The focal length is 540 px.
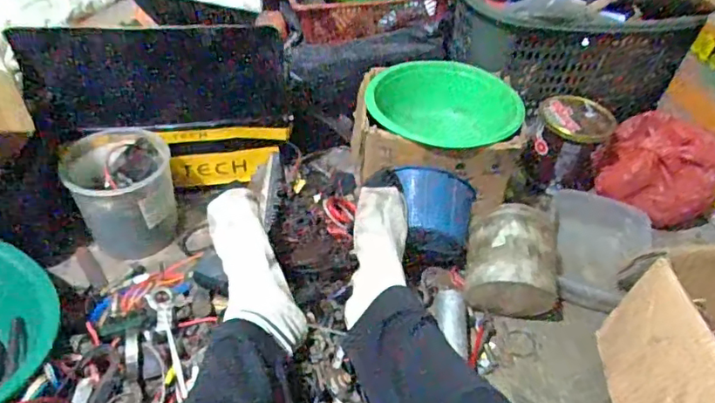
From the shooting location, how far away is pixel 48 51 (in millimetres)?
868

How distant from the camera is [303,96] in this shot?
109.1cm

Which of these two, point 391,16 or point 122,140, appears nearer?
point 122,140

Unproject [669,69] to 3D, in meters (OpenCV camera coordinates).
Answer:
(0.635, -0.269, 1.108)

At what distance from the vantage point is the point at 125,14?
0.974 m

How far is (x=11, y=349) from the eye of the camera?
0.726m

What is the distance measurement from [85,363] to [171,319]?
0.395ft

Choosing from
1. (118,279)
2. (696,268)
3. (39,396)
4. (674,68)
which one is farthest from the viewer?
(674,68)

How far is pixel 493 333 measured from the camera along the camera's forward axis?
866 millimetres

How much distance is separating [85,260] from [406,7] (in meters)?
0.768

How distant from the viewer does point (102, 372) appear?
0.729 meters

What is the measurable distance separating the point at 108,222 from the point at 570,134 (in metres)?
0.845

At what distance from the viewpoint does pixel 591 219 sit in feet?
3.343

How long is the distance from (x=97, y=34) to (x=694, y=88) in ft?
3.645

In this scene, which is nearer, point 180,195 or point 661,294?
point 661,294

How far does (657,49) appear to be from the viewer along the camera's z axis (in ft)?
3.595

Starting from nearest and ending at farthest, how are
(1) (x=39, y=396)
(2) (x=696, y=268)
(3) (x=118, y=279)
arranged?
(1) (x=39, y=396) < (3) (x=118, y=279) < (2) (x=696, y=268)

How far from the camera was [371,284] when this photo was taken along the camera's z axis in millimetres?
794

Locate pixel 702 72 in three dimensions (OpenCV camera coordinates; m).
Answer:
(0.669, -0.250, 1.055)

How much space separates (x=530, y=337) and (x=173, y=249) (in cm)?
62.4

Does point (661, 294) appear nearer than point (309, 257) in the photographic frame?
Yes

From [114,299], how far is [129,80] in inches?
14.74

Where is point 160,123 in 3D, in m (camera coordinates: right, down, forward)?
(-0.355, -0.140, 0.978)
